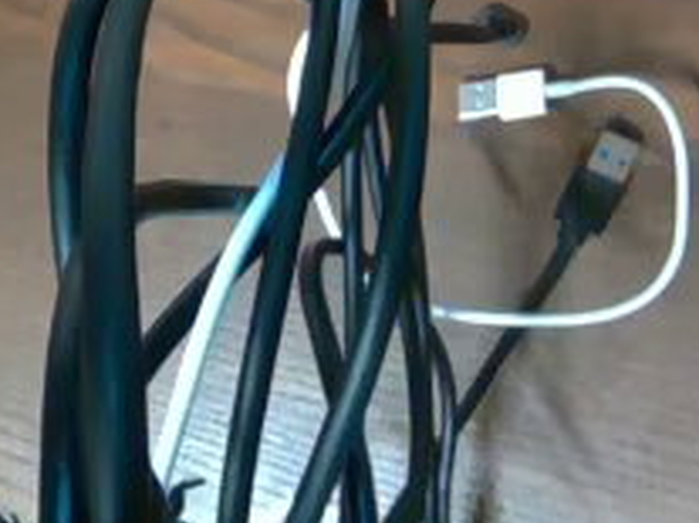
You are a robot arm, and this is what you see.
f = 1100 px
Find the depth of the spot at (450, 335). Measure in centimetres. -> approximately 37.2 centimetres
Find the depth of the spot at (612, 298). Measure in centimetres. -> approximately 36.0 centimetres
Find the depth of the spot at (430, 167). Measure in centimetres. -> approximately 37.0 centimetres
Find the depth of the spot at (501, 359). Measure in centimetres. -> approximately 36.8 centimetres
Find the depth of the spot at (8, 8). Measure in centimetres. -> approximately 40.4 centimetres
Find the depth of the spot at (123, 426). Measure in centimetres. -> approximately 8.8 centimetres
